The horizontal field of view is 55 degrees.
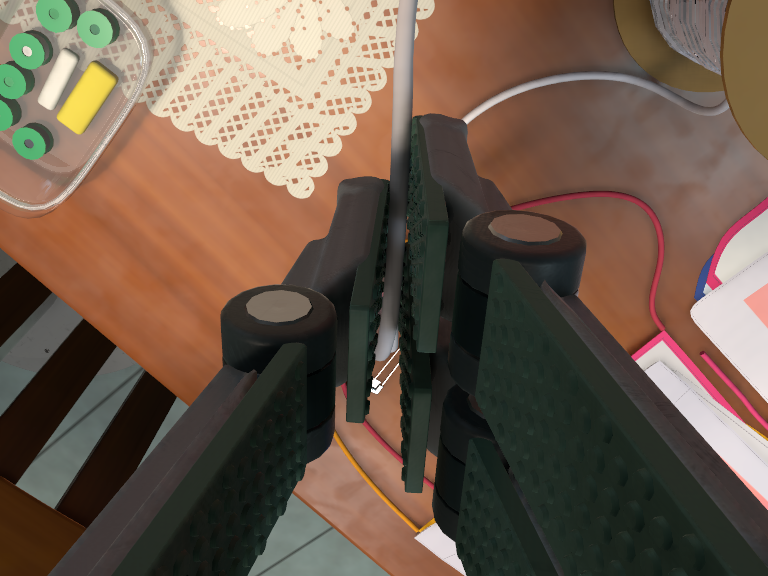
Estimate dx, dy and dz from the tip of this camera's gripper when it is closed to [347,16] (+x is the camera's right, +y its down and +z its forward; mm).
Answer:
(-24, -150, 247)

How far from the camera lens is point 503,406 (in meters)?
0.106

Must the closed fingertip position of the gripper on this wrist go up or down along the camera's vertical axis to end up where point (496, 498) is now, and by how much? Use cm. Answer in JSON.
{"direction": "down", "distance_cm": 3.9}

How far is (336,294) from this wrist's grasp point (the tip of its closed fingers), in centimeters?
3.9

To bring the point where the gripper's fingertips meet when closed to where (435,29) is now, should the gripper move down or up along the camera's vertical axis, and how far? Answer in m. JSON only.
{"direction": "up", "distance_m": 0.144}

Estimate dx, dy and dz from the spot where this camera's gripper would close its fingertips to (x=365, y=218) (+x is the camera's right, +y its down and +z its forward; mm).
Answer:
(-7, -9, -14)

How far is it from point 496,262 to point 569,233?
1.6 cm

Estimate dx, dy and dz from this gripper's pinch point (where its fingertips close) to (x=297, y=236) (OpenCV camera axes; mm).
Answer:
(-60, -28, 312)

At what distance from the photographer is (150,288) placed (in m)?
0.509

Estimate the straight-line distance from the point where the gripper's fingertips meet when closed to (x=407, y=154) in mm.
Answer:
27

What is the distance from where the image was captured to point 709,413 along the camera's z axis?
0.537 meters

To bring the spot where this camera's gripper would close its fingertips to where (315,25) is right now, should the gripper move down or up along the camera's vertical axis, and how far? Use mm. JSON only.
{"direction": "up", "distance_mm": 146}

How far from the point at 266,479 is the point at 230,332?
0.025 meters

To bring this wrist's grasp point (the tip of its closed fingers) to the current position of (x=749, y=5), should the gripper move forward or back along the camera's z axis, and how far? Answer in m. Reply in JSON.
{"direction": "forward", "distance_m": 0.080}

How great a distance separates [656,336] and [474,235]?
43.2cm

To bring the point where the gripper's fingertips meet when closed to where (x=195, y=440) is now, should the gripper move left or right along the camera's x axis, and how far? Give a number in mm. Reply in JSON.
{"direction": "left", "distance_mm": 27}

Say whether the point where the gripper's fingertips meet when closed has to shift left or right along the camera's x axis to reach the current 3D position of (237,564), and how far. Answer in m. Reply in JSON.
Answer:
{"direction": "left", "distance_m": 0.023}

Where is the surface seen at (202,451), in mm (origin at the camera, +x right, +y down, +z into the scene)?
(-23, 21, 94)

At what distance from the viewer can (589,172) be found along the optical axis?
46.0cm

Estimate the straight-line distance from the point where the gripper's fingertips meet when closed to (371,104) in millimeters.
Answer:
290
